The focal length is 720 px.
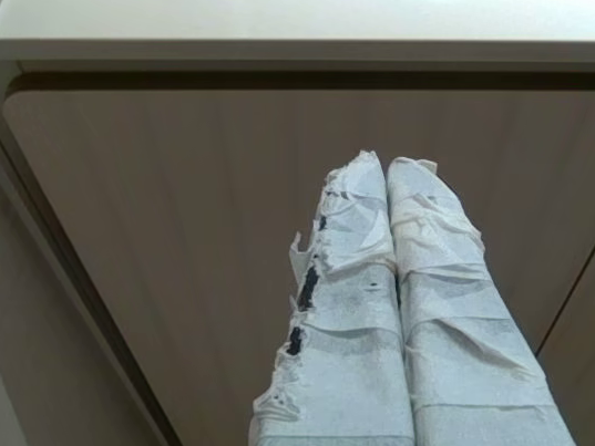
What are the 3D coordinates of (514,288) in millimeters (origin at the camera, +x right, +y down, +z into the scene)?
(188, 56, 614)

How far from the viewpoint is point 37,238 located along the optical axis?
2.017 ft

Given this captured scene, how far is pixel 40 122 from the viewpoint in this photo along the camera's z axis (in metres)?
0.46

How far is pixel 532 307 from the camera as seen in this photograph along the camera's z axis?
0.64m

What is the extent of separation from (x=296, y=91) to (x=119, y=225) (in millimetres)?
200

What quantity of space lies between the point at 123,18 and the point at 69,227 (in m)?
0.20

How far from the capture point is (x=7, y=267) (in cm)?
57.9

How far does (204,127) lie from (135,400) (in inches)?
22.25

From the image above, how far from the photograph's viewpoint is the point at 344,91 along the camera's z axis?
0.43 meters

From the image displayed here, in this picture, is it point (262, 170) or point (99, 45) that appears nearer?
point (99, 45)

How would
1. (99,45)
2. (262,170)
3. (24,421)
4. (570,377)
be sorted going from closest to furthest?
1. (99,45)
2. (262,170)
3. (24,421)
4. (570,377)

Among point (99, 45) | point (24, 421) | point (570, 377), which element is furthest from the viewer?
point (570, 377)

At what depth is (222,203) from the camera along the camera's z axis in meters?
0.53

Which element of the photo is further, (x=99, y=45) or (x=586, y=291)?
(x=586, y=291)

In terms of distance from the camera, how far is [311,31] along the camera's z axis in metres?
0.40

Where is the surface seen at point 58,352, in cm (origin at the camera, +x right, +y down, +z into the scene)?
(-22.4, 12.2, 68.3)

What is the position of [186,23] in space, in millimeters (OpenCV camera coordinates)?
(-62, -113, 409)

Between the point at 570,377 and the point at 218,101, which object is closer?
the point at 218,101

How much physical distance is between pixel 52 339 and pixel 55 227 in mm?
117

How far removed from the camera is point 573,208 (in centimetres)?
51.8

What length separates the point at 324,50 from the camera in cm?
40.4

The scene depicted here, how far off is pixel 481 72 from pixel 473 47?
3.0 centimetres

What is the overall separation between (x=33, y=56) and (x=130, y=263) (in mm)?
227
